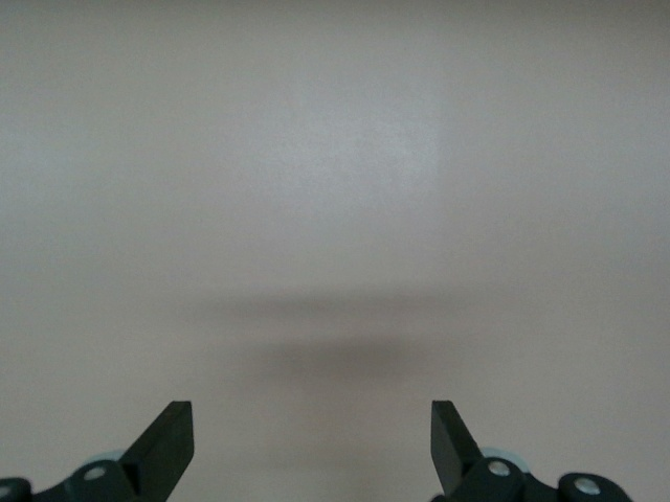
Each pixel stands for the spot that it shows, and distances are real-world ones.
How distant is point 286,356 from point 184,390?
0.150m

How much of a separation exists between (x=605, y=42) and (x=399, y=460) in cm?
61.2

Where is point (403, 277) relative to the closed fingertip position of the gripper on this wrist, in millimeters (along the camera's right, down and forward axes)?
(96, -33, 372)

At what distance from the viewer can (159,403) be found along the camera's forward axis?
560mm

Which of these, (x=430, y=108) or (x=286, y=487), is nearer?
(x=430, y=108)

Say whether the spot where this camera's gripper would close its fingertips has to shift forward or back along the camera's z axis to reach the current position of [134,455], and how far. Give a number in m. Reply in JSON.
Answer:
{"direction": "back", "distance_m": 0.050}

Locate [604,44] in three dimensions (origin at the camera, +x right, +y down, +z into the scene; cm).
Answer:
(33.4, -26.5, 50.5)

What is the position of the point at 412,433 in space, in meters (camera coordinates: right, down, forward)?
(0.104, 0.247, 0.561)

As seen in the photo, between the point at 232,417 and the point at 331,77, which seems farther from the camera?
the point at 232,417

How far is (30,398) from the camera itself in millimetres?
563

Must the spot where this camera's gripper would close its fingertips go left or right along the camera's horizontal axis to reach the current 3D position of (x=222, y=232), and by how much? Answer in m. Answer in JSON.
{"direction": "left", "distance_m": 0.142}

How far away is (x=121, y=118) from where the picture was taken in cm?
52.1

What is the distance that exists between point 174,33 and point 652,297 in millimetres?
714

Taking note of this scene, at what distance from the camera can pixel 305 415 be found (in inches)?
22.07

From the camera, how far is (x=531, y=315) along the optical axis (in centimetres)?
54.2

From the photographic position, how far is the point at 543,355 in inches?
21.54

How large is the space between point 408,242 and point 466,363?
0.184 metres

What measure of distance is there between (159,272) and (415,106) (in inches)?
15.70

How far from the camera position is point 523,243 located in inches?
20.91

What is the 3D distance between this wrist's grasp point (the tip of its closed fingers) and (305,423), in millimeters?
434

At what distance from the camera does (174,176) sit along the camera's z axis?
20.74 inches

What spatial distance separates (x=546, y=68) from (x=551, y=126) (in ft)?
0.234

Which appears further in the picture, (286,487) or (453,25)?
(286,487)

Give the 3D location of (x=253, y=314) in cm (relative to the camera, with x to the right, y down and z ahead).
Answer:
(-11.3, 7.9, 54.5)

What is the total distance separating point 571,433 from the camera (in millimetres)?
557
